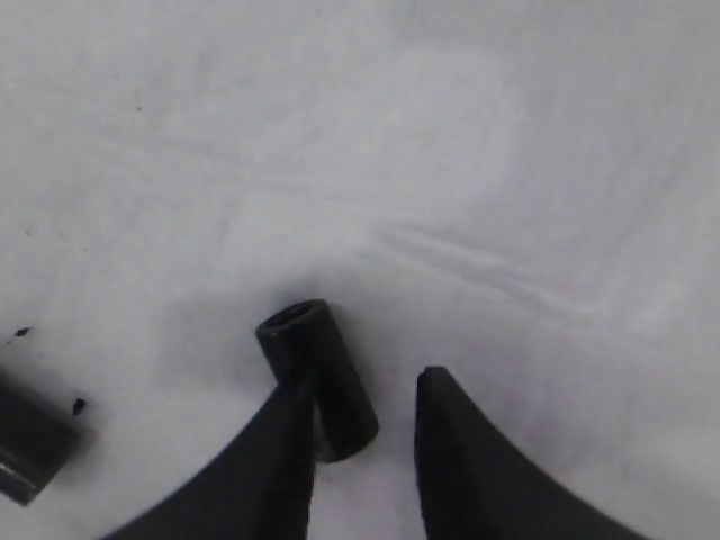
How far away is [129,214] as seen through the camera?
0.12 m

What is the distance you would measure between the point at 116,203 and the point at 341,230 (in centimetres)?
5.1

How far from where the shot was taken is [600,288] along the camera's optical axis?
0.444 feet

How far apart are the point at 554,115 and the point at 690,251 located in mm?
48

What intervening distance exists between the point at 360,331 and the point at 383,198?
0.03 metres

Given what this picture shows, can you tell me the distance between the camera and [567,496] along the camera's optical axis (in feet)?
0.22

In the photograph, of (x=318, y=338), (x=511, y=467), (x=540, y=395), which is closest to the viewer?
(x=511, y=467)

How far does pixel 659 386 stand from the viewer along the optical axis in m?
0.14

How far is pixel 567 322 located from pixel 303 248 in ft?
0.22

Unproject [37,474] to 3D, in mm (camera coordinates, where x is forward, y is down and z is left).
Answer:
(118, 49, 70)

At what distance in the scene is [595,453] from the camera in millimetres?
142

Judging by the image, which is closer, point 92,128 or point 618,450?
point 92,128

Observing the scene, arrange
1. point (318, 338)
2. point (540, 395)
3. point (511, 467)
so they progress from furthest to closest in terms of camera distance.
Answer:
point (540, 395)
point (318, 338)
point (511, 467)

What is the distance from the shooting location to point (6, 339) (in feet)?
0.42

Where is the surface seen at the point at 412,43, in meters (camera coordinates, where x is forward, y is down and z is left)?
(0.124, -0.045, -0.010)

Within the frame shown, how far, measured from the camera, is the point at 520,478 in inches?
2.83

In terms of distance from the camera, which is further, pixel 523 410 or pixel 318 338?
pixel 523 410

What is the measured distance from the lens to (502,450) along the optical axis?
0.261 feet

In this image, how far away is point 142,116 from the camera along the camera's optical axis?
0.12 meters

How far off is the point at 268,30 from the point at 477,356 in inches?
3.54

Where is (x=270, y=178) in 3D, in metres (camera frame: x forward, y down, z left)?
(0.126, -0.016, 0.022)

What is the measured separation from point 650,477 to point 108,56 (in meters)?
0.17
